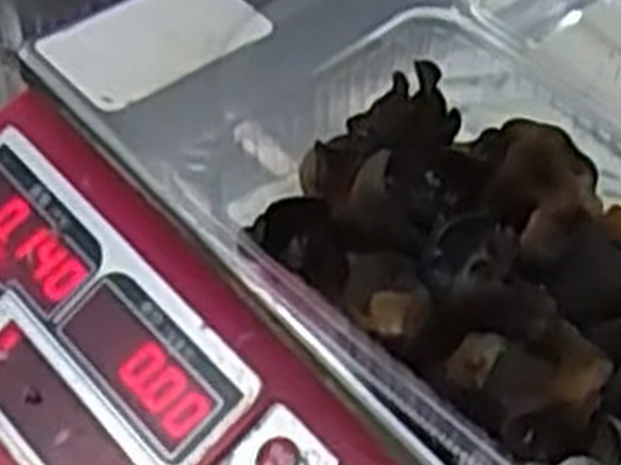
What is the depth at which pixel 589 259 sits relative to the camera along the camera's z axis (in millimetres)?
379

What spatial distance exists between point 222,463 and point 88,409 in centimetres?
5.5

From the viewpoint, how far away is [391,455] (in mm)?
389

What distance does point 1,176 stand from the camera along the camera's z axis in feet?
1.608

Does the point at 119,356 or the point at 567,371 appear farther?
the point at 119,356

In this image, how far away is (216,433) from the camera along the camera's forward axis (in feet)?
1.388

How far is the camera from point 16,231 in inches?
18.94

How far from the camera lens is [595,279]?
374 millimetres

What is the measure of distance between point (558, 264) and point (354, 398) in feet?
0.246

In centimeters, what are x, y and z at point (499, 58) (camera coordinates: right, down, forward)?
(7.0, -6.5, 46.5)

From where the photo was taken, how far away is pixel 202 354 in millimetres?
435

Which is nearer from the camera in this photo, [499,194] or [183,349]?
[499,194]

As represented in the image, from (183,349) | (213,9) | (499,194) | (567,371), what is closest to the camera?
(567,371)

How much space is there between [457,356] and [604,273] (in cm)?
5.2

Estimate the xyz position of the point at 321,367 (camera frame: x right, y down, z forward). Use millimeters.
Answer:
(4, 42, 399)

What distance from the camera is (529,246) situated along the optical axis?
0.377m

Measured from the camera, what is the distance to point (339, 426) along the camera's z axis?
1.324 feet

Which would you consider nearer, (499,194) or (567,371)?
(567,371)

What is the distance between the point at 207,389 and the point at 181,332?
2.3 cm

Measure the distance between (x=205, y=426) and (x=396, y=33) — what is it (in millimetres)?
150

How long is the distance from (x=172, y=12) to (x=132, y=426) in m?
0.160

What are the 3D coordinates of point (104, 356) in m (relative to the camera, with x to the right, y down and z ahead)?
(-0.071, 0.043, 0.448)

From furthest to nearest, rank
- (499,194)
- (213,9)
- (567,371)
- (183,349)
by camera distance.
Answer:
(213,9) → (183,349) → (499,194) → (567,371)
